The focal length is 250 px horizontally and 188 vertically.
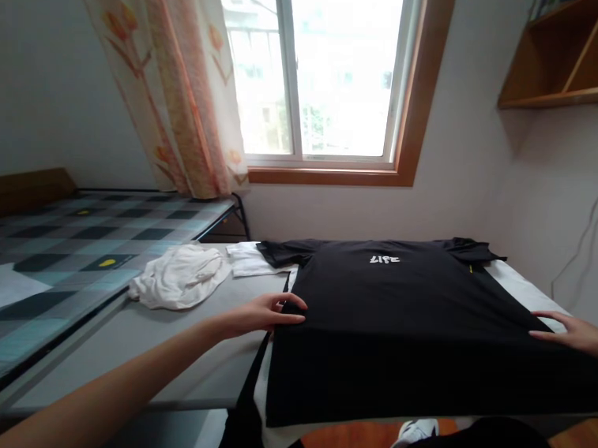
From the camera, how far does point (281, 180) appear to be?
1.384 m

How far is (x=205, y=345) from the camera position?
33.1 centimetres

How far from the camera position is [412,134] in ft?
3.757

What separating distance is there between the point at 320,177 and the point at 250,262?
2.863 feet

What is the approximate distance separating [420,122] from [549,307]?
1113 millimetres

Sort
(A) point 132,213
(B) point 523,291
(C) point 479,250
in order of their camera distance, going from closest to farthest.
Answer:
(B) point 523,291 < (C) point 479,250 < (A) point 132,213

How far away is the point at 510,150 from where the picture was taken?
1098mm

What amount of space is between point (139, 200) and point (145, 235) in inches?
17.80

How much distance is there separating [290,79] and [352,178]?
62.6cm

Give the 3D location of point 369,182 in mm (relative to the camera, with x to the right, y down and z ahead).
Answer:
(384, -297, 1311)

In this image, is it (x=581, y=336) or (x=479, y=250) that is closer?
(x=581, y=336)

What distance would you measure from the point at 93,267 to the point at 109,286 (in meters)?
0.176

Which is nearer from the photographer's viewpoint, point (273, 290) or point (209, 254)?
point (273, 290)

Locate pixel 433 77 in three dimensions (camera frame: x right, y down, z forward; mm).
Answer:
(562, -808, 1004)

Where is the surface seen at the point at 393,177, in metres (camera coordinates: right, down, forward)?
(0.512, -0.329, 1.289)

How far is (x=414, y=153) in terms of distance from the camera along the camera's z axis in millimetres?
1182

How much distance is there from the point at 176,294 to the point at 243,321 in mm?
227

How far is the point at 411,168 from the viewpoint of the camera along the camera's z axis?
1.220m

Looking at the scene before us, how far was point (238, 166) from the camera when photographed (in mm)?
1377

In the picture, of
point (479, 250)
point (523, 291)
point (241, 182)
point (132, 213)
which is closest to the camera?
point (523, 291)

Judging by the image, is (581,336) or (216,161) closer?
(581,336)

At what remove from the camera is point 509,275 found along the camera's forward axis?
475 mm

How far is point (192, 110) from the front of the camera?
45.21 inches
